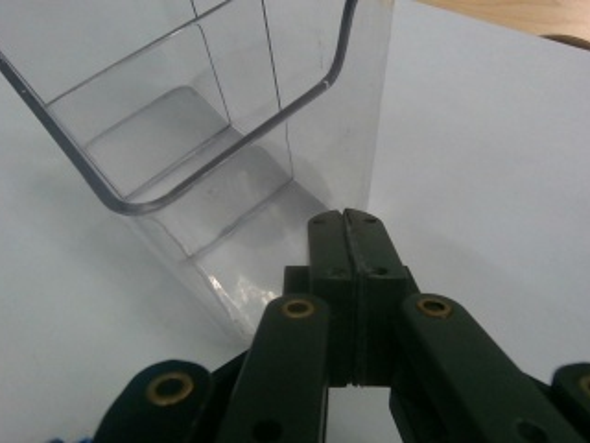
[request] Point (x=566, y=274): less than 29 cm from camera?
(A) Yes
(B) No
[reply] (A)
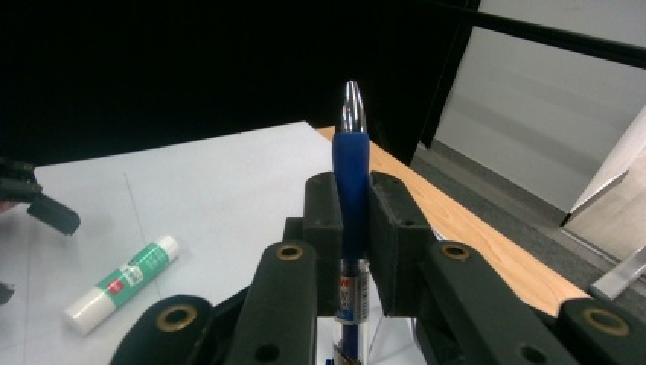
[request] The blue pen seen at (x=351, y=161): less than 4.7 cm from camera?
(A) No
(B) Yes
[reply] (A)
